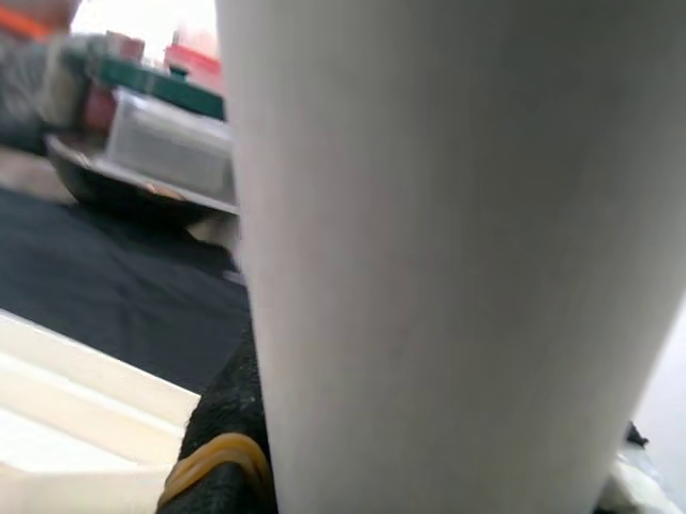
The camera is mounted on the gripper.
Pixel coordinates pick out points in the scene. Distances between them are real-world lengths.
[request] I'd like to know the distance between the spot at pixel (401, 286) and the spot at pixel (511, 283).
[reply] 12mm
[request] Give the 3D distance separating the spot at pixel (563, 447) and the spot at pixel (234, 470).
(1) 48mm
(2) 23mm
[reply] 1
[request] What is the Euclidean distance between the spot at pixel (549, 221) and the spot at pixel (460, 326)?
[reply] 15mm
[request] What's the camera depth reading for the spot at pixel (549, 221)?
(1) 10mm
(2) 21mm
(3) 46mm
[reply] 3
[request] Find the depth of the spot at pixel (234, 470).
(1) 63mm
(2) 36mm
[reply] 1
[request] So how far away from us is the spot at pixel (563, 447) in this picture?
(1) 61mm
(2) 14mm
(3) 7mm
(4) 29mm
[reply] 1
[request] The spot at pixel (401, 286) is how far from the camera?
(1) 50mm
(2) 91mm
[reply] 1
[request] What depth would a depth sensor at the camera report for the spot at pixel (460, 326)?
(1) 50mm
(2) 26mm
[reply] 1
